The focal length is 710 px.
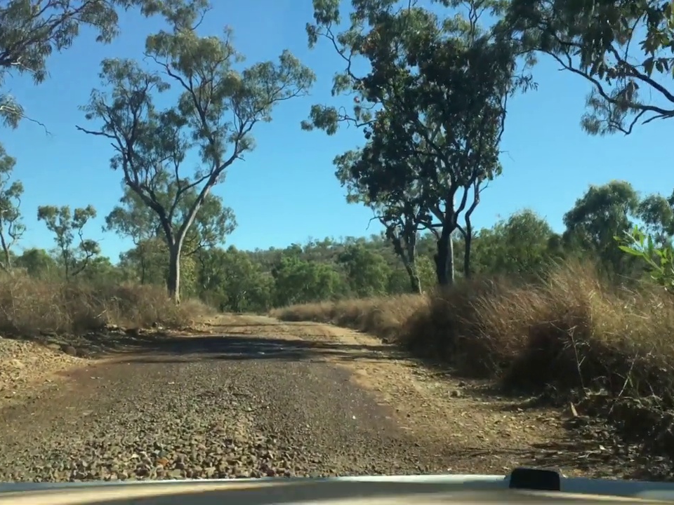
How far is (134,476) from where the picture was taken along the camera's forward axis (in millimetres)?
5478

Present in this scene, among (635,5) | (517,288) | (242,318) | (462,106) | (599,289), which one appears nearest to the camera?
(635,5)

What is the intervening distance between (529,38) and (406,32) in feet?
17.2

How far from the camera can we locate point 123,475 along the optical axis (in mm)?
5566

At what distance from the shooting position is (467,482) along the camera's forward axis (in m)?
4.07

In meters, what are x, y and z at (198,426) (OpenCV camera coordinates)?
(-1.44, 1.80, 7.36)

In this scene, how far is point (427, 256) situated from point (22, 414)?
52.3 m

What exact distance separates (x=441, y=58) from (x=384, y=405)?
578 inches

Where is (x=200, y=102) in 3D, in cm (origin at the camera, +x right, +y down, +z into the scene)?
(-642, -706, 3342)

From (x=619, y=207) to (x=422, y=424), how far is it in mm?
20776

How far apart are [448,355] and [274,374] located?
16.5 ft

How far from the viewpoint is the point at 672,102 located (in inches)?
550

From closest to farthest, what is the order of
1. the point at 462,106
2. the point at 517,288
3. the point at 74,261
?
the point at 517,288 → the point at 462,106 → the point at 74,261

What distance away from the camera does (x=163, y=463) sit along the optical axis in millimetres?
5905

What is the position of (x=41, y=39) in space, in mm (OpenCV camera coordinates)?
(-7793, -5614, 18785)

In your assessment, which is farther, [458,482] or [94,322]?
[94,322]

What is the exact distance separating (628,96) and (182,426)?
11.0m

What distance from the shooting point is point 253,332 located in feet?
80.1

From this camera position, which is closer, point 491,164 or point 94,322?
point 94,322

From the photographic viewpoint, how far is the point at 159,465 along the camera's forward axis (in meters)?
5.85

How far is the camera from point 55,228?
51636 mm

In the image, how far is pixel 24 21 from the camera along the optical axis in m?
18.4

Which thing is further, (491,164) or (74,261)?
(74,261)
